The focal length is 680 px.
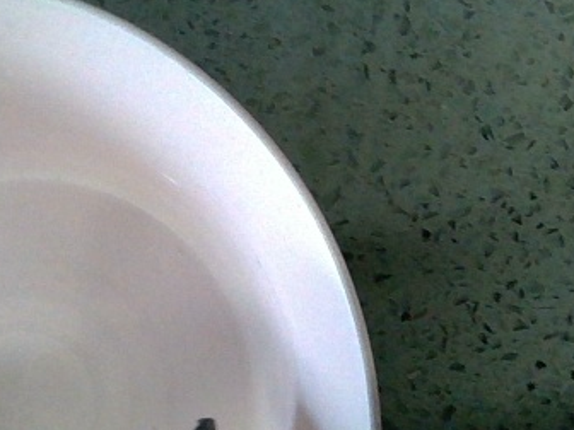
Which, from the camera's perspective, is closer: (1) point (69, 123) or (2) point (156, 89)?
(2) point (156, 89)

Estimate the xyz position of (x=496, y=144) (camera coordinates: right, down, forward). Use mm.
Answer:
(37, -12, 126)

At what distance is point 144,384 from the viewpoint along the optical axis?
4.46 inches

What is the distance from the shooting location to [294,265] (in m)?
0.08

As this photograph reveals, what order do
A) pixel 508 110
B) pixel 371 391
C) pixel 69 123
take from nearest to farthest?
pixel 371 391 → pixel 69 123 → pixel 508 110

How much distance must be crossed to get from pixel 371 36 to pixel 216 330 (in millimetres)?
62

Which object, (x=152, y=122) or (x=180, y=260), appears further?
(x=180, y=260)

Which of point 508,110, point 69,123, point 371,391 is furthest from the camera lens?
point 508,110

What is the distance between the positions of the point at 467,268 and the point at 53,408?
0.08 metres

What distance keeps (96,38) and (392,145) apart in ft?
0.20

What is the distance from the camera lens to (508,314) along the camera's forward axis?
118mm

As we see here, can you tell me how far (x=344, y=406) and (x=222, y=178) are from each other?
3.3cm

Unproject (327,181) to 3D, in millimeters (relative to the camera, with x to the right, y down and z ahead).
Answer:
(7, -6, 125)

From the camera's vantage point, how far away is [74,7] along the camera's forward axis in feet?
0.27

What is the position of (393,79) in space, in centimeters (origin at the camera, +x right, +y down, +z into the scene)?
(1.9, -2.5, 13.0)

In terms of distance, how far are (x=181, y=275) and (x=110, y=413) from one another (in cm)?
2.7

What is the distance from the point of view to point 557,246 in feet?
0.40

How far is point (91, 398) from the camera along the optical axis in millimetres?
113

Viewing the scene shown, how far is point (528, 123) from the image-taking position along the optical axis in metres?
0.13

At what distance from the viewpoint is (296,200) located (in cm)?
7.7

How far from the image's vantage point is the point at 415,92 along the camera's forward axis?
5.08 inches

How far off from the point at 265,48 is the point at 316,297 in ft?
0.22

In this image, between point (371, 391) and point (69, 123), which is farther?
point (69, 123)
